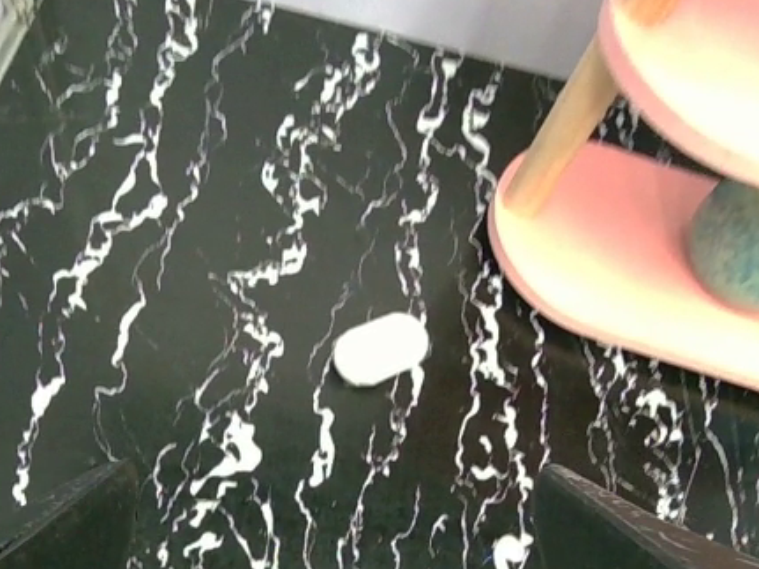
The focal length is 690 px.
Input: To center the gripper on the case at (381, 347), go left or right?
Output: Right.
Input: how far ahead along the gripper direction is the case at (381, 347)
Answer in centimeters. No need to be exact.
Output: 24 centimeters.
